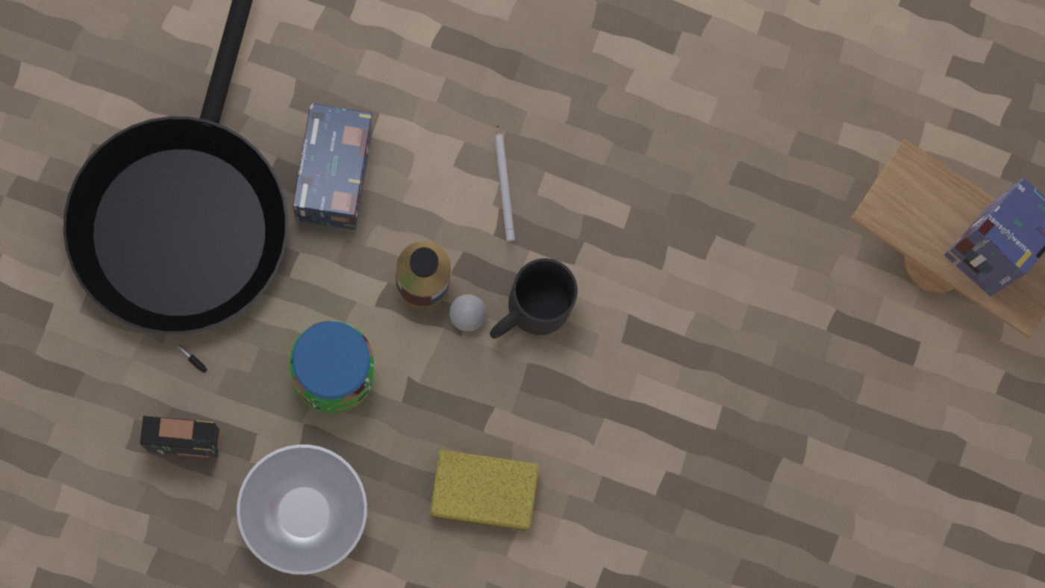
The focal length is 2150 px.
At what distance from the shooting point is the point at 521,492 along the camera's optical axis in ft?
7.500

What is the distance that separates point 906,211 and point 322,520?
2.308ft

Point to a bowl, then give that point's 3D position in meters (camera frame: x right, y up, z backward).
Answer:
[301, 509], at (-0.236, -0.231, -2.298)

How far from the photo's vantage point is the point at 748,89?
2417 mm

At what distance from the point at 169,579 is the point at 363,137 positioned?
514mm

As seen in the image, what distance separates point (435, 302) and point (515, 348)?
102 mm

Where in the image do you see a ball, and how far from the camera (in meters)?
(467, 313), 2.311 meters

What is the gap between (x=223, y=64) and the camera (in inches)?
91.58

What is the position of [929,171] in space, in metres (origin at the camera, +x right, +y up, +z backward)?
(0.432, 0.130, -2.278)

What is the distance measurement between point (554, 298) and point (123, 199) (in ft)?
1.586

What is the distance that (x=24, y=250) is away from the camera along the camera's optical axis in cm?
233.4

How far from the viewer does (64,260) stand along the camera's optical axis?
7.658 ft

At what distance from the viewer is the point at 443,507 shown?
7.473ft

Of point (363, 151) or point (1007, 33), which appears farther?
point (1007, 33)

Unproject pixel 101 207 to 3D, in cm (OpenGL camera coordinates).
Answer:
(-45.9, 9.4, -234.3)

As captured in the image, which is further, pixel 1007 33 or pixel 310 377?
pixel 1007 33

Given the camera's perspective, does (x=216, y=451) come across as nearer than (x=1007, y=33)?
Yes

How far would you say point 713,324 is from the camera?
2366 mm

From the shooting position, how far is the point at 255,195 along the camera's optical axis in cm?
235.6
